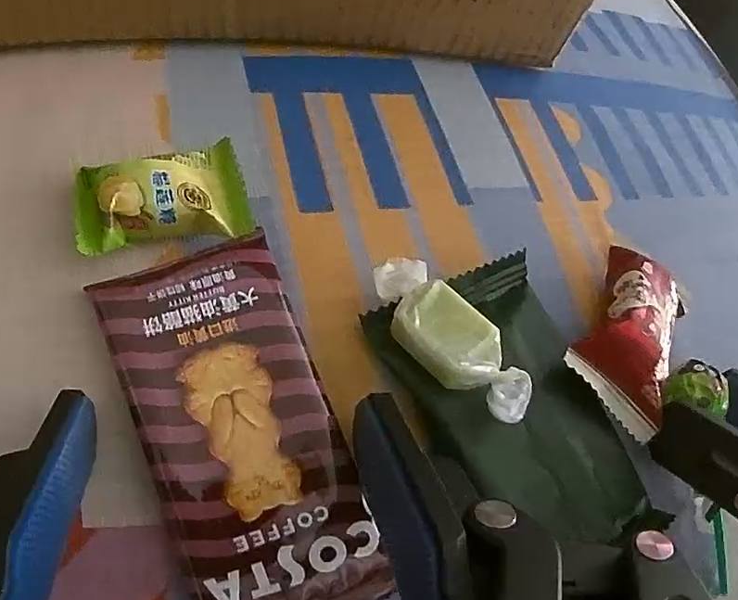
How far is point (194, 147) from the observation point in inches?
5.93

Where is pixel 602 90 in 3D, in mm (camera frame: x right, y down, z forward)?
(105, -86, 221)

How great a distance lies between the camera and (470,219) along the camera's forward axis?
167 mm

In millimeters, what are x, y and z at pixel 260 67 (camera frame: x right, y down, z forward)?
(-32, -75, 171)

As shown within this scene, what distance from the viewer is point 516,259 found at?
15.4 centimetres

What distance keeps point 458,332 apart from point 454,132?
3.22 inches

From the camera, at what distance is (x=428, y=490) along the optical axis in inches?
3.49

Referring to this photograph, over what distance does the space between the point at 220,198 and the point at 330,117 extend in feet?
0.173

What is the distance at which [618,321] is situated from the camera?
0.460ft

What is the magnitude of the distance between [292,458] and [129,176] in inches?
2.97

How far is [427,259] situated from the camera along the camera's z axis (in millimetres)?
157

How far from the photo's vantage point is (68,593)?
0.097 meters

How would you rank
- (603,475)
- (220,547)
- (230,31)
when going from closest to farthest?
(220,547)
(603,475)
(230,31)

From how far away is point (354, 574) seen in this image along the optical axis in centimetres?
11.1

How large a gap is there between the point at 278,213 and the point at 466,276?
0.172 ft

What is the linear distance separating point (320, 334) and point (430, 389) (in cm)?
3.0

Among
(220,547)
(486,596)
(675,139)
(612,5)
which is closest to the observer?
(486,596)

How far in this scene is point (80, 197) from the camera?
122mm

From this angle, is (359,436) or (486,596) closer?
(486,596)

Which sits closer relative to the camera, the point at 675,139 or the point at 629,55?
the point at 675,139

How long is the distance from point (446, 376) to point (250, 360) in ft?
0.143

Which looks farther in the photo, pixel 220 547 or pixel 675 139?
pixel 675 139

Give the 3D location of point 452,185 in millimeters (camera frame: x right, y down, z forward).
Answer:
(26, -34, 171)
